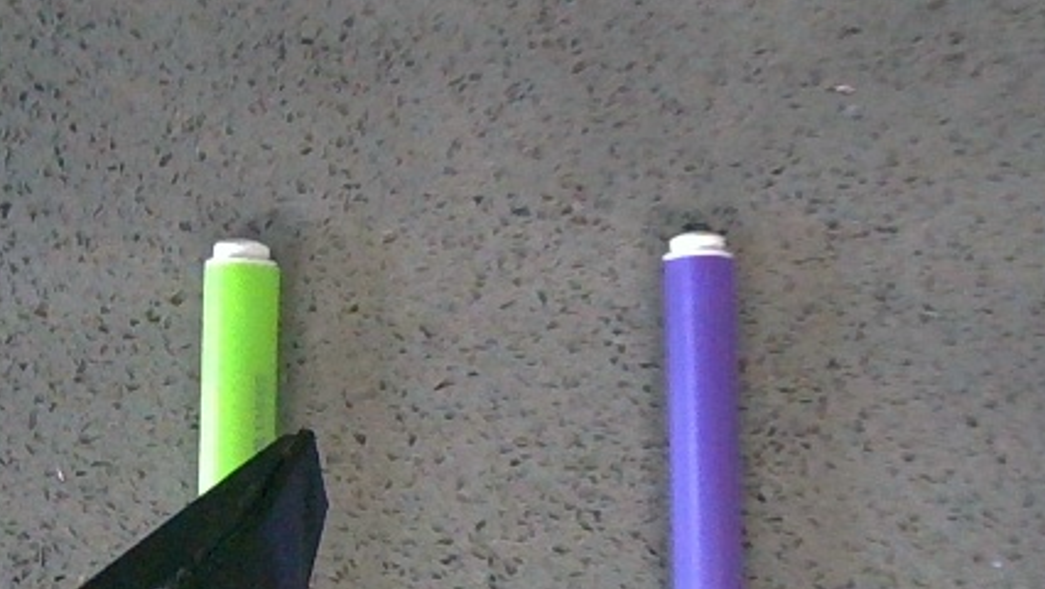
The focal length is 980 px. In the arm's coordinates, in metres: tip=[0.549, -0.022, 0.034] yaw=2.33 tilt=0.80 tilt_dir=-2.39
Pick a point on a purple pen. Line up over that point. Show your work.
Purple pen: at (702, 504)
Spot straight below the gripper: (644, 508)
Offset right in the image ≈ 0.012 m
Offset up in the image ≈ 0.001 m
Image right, in the arm's axes = (cos(yaw), sin(yaw)) = (cos(2.33), sin(2.33)) = (-0.688, 0.725)
Image up, in the arm's axes = (-sin(yaw), cos(yaw)) = (-0.725, -0.688)
Move = offset right * image right + offset up * image up = 0.012 * (-0.688, 0.725) + 0.001 * (-0.725, -0.688) = (-0.009, 0.008) m
Target = tip + move = (0.549, -0.022) + (-0.009, 0.008) = (0.540, -0.014) m
Distance to move = sqrt((-0.009)^2 + 0.008^2) = 0.012 m
Lined up before moving (within 0.02 m)? 0.012 < 0.02, so yes
